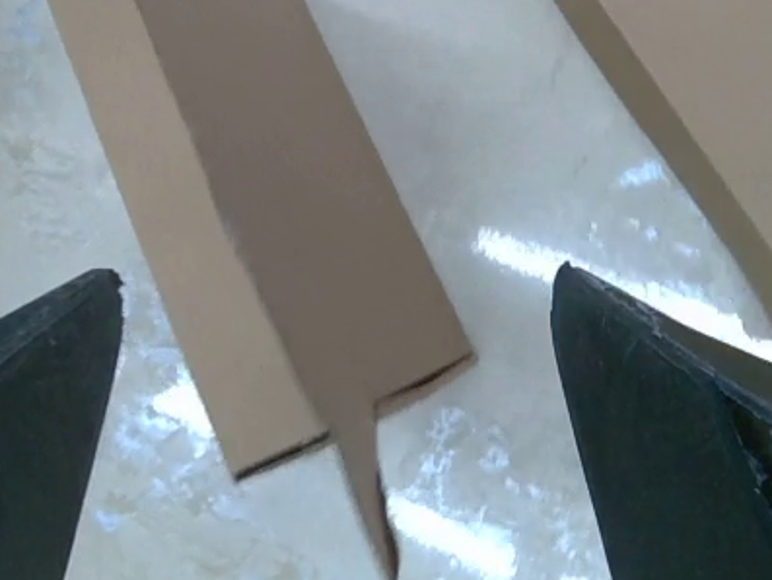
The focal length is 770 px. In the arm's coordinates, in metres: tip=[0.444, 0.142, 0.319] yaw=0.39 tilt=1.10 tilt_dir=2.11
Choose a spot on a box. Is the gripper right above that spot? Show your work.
Box: pixel (140, 170)
Going straight down, the gripper lands at: (482, 329)
Offset right in the picture ≈ -0.112 m
Offset up in the picture ≈ 0.056 m
Picture right, in the arm's axes = (cos(yaw), sin(yaw)) = (cos(0.39), sin(0.39)) = (0.925, 0.380)
Picture up, in the arm's axes = (-sin(yaw), cos(yaw)) = (-0.380, 0.925)
Move = offset right * picture right + offset up * picture up = -0.112 * (0.925, 0.380) + 0.056 * (-0.380, 0.925) = (-0.125, 0.009) m
Target = tip + move = (0.444, 0.142) + (-0.125, 0.009) = (0.319, 0.151) m
Distance to move = sqrt((-0.125)^2 + 0.009^2) = 0.125 m
Lined up (within 0.02 m)? 0.125 >= 0.02, so no
